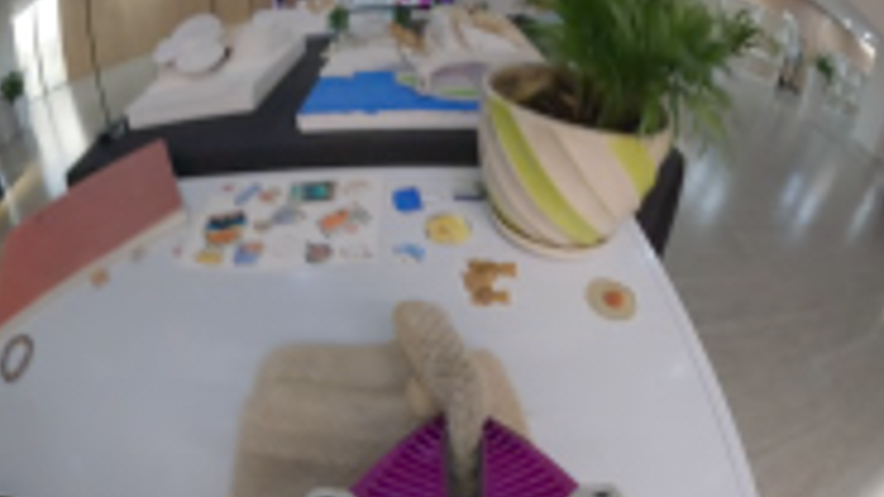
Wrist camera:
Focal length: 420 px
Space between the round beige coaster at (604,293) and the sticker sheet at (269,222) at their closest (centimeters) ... 20 cm
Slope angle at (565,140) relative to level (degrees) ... 87 degrees
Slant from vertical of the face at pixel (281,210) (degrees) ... 88 degrees
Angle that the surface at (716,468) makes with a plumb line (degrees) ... 90 degrees
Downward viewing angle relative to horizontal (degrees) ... 41 degrees
